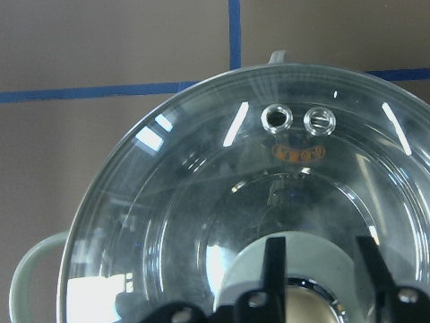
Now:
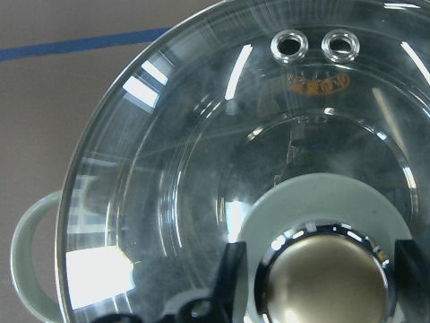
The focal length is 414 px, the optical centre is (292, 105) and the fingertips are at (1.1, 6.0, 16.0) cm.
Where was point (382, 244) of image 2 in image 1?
[341, 298]
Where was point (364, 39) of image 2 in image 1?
[340, 116]
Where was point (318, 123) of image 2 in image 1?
[296, 179]
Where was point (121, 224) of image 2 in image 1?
[114, 258]
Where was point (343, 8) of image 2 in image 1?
[325, 89]
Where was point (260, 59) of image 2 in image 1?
[251, 127]
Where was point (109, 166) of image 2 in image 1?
[114, 204]
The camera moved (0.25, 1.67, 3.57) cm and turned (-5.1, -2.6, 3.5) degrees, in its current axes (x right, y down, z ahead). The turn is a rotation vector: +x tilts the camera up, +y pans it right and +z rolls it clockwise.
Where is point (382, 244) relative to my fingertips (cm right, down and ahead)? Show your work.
In image 1: (341, 298)
Lens distortion: small, but the point shifts too little to triangulate reliably
Estimated depth ≈ 14.6 cm
Right of the camera = (x − centre x) × depth / focal length = (382 − 292) × 14.6 / 414 = 3.2 cm
Down from the camera = (y − centre y) × depth / focal length = (244 − 105) × 14.6 / 414 = 4.9 cm
Offset = (right, down, depth) − fingertips = (3.2, 4.9, 14.6) − (1.1, 6.0, 16.0) = (2.1, -1.1, -1.4) cm
Between the fingers? maybe
